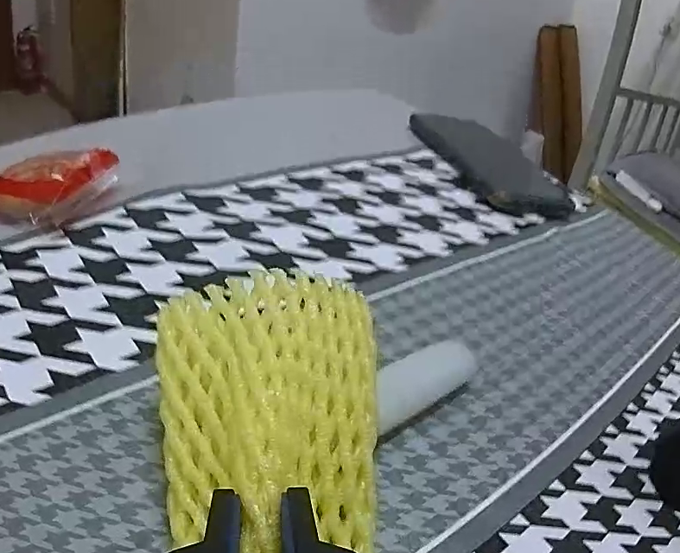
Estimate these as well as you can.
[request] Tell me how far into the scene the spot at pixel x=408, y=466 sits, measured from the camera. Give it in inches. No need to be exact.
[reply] 7 in, roughly.
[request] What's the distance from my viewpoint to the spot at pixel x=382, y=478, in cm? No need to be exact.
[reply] Close to 16 cm.
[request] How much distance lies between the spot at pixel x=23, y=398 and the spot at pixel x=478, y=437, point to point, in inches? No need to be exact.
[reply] I'd say 6 in.
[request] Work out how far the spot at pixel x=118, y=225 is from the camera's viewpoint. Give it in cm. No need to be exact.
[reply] Roughly 26 cm.
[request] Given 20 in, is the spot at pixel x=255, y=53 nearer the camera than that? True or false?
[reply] false
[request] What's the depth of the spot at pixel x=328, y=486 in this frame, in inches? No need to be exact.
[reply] Roughly 5 in from the viewpoint.
